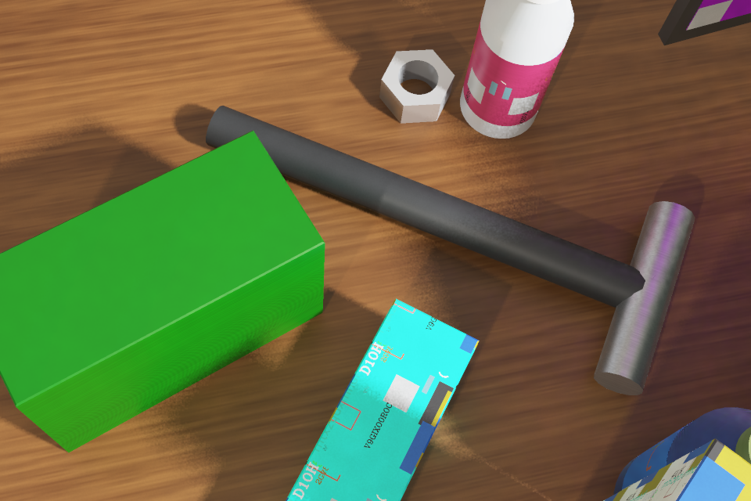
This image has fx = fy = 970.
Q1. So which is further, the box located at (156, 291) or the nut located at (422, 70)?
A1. the nut

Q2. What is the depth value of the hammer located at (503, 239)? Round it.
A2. 54 centimeters

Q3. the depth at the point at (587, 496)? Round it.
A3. 51 centimeters

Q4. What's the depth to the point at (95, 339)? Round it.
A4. 42 centimeters

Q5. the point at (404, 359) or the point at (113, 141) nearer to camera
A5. the point at (404, 359)

